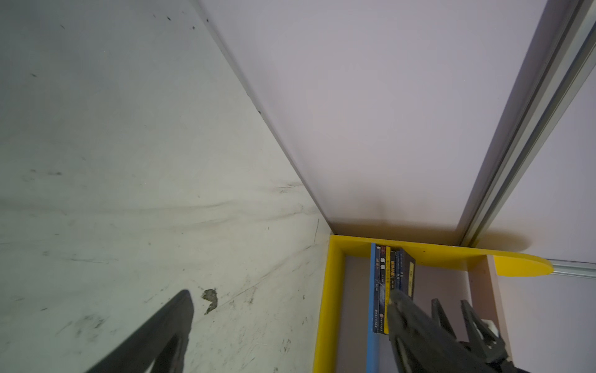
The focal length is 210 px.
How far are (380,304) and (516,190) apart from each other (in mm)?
384

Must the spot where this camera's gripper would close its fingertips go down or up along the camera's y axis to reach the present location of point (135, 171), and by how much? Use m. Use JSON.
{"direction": "up", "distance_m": 0.061}

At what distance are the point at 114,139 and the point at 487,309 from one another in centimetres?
78.1

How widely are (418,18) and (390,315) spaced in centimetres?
29.4

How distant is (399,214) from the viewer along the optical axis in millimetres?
607

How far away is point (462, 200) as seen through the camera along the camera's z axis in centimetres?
48.3

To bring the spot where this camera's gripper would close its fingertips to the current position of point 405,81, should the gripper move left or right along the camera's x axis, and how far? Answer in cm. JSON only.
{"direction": "right", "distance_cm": 16.4}

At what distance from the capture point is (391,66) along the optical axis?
0.291 metres

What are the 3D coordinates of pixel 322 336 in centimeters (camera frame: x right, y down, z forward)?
(8.6, 40.9, 60.0)

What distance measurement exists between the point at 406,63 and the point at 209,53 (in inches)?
10.31

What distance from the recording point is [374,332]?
535 mm

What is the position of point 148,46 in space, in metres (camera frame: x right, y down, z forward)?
(-0.140, -0.125, 0.205)

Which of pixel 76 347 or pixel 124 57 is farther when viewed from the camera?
pixel 124 57

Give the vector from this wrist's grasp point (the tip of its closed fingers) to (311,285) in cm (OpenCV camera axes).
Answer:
(5.0, 19.9, 45.6)

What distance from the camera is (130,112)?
18.9 centimetres

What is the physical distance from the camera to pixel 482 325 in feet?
1.184

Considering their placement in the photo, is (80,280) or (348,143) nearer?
(80,280)

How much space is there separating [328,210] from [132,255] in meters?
0.575

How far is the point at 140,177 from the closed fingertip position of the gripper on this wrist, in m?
0.182

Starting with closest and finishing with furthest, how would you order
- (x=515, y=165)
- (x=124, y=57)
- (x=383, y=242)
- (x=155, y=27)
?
(x=124, y=57) < (x=155, y=27) < (x=515, y=165) < (x=383, y=242)

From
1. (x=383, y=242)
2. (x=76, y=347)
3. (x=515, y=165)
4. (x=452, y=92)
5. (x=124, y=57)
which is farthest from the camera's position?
(x=383, y=242)

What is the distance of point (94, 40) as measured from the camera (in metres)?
0.169

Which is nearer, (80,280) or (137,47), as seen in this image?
(80,280)

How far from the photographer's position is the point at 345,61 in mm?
302

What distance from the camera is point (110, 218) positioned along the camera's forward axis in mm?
176

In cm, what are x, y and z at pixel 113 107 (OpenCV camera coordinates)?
(-15.1, -6.0, 17.7)

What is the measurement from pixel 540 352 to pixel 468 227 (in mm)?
362
